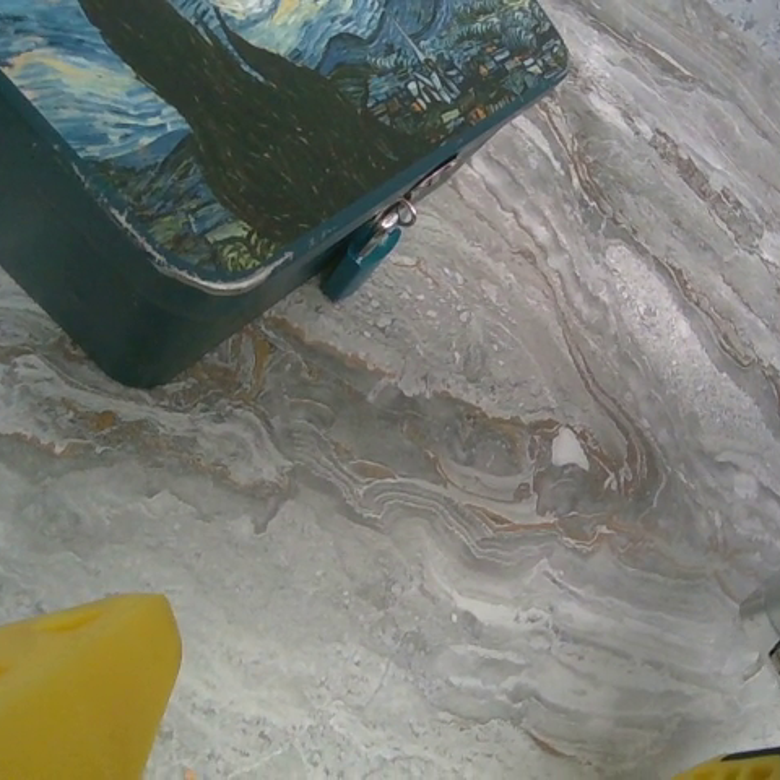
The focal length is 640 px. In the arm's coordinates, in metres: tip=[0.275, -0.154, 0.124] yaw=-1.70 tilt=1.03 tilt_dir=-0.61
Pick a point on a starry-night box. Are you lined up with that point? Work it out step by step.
Starry-night box: at (265, 114)
Where the gripper would land, going straight down: (245, 649)
Error right in the picture ≈ -0.038 m (measured in the arm's xy plane; from this camera angle, the point appears right of the landing spot)
Error up in the picture ≈ 0.106 m
Picture right, in the arm's axes = (cos(yaw), sin(yaw)) = (cos(-1.70), sin(-1.70)) = (-0.129, -0.992)
Picture up, in the arm's axes = (-sin(yaw), cos(yaw)) = (0.992, -0.129)
Move = error right × picture right + error up × picture up = -0.038 × (-0.129, -0.992) + 0.106 × (0.992, -0.129) = (0.110, 0.024) m
New position = tip + move = (0.275, -0.154) + (0.110, 0.024) = (0.385, -0.130) m
Distance to move = √(0.110² + 0.024²) = 0.113 m
Lined up (within 0.02 m)? 0.113 ≥ 0.02, so no
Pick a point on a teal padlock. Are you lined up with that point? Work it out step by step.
Teal padlock: at (363, 257)
Where the gripper would land, going straight down: (245, 649)
Error right in the picture ≈ 0.009 m
Error up in the picture ≈ 0.116 m
Picture right, in the arm's axes = (cos(yaw), sin(yaw)) = (cos(-1.70), sin(-1.70)) = (-0.129, -0.992)
Picture up, in the arm's axes = (-sin(yaw), cos(yaw)) = (0.992, -0.129)
Move = error right × picture right + error up × picture up = 0.009 × (-0.129, -0.992) + 0.116 × (0.992, -0.129) = (0.114, -0.024) m
New position = tip + move = (0.275, -0.154) + (0.114, -0.024) = (0.389, -0.178) m
Distance to move = √(0.114² + (-0.024)²) = 0.116 m
Lined up (within 0.02 m)? 0.116 ≥ 0.02, so no
